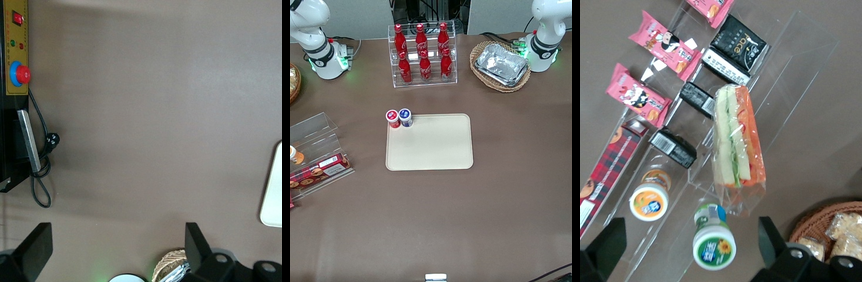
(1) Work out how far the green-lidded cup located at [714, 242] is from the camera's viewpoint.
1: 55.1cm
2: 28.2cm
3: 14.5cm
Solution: 2
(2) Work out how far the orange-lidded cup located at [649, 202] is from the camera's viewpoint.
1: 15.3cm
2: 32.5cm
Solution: 2
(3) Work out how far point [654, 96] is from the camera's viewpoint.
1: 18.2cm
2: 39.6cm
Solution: 2
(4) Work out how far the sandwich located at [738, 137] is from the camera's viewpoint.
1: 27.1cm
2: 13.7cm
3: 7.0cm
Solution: 1
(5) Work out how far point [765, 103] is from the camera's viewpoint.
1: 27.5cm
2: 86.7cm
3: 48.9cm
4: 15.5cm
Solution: 3
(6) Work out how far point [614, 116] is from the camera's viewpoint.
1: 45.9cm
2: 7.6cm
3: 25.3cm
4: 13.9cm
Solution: 1
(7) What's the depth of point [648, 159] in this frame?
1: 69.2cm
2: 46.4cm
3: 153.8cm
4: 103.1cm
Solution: 2
